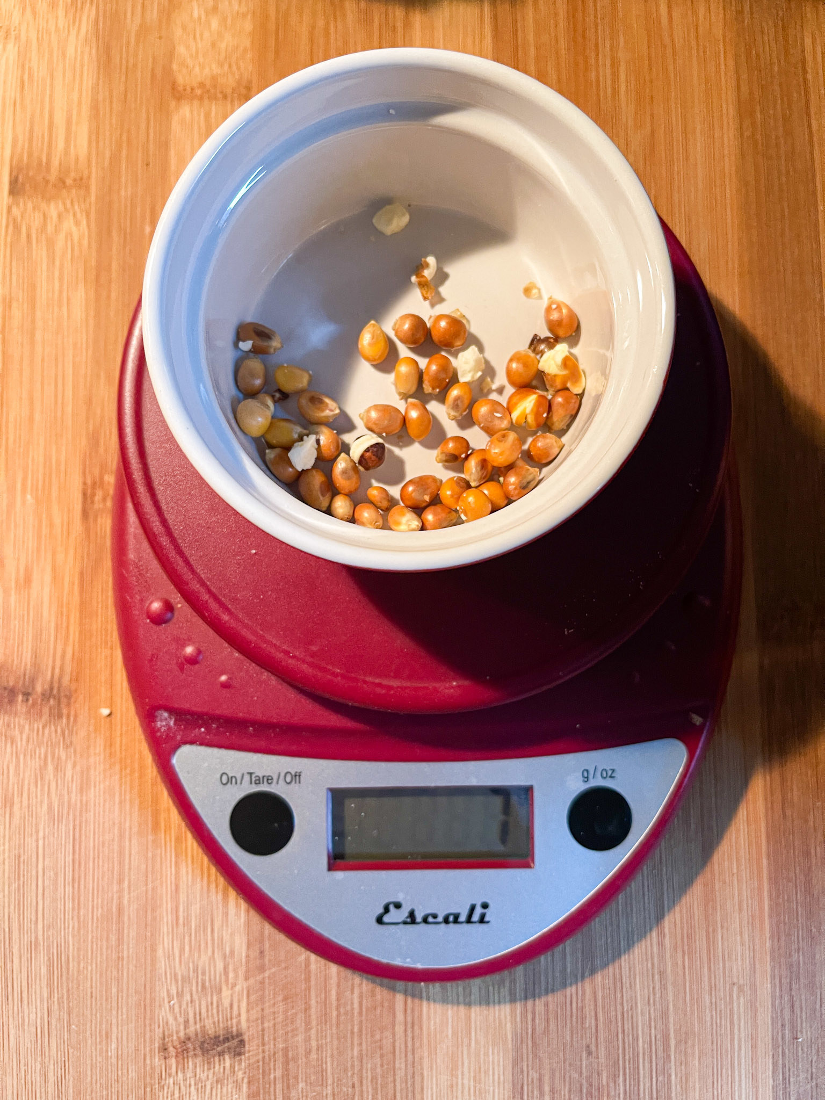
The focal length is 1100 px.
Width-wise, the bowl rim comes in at 9.6 centimeters.
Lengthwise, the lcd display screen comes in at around 4.6 centimeters.
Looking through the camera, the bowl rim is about 19.6 centimeters away.
